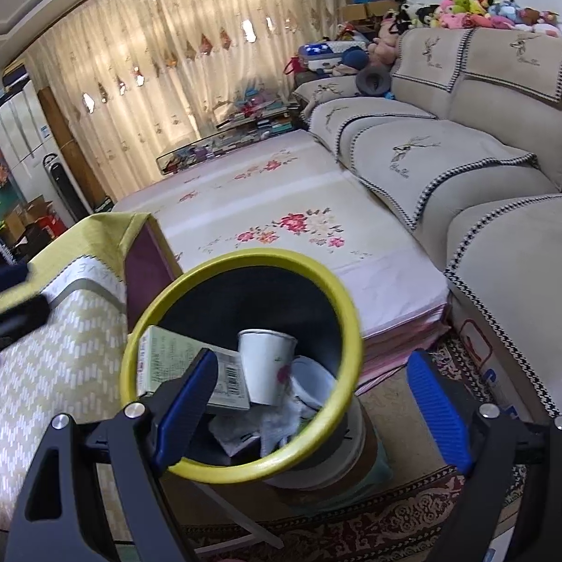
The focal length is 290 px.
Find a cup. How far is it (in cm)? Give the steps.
Location: (267, 352)
Edge pixels: (241, 363), (289, 370)
Span in the image = √((289 − 241)² + (370 − 363)²) = 49 px
Physical span ≈ 5.6 cm
Distance from the camera = focal length × physical span / span in the image = 290 × 5.6 / 49 = 33.1 cm
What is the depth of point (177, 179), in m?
1.998
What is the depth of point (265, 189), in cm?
145.7
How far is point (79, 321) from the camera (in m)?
0.225
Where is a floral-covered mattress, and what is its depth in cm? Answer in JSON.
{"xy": [282, 192], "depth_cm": 138.3}
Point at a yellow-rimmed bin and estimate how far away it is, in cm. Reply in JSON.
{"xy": [274, 289], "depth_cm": 31.5}
